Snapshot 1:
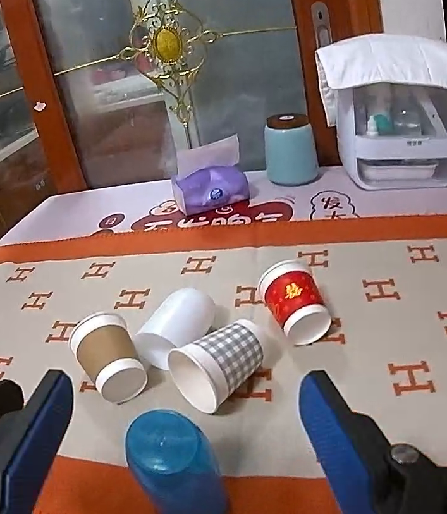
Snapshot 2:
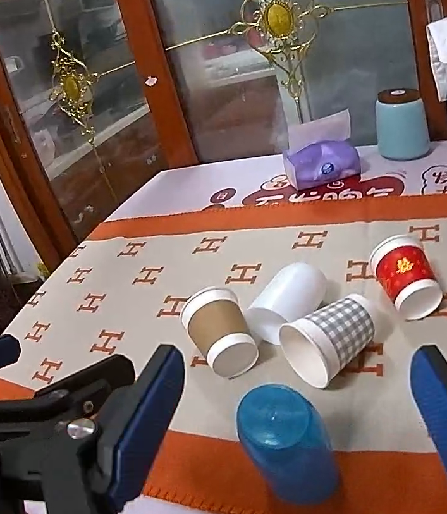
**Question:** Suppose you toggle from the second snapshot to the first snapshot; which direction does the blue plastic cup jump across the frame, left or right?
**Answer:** left

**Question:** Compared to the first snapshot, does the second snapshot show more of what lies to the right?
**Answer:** no

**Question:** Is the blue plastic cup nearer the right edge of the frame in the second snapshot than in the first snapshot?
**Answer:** yes

